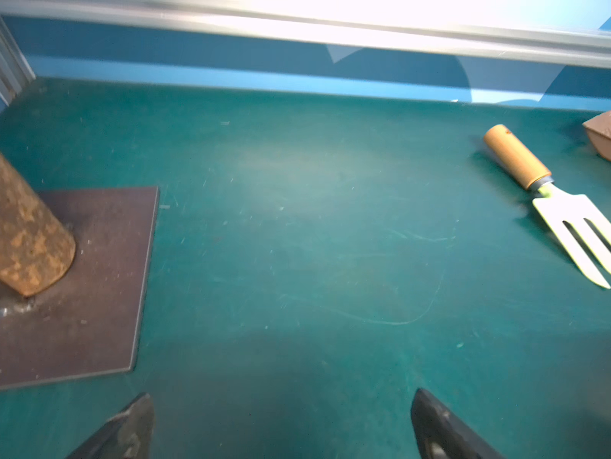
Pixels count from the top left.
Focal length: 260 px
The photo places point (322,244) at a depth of 0.203 m.
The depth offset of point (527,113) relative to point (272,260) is 0.204 m.
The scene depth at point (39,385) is 0.122 m.
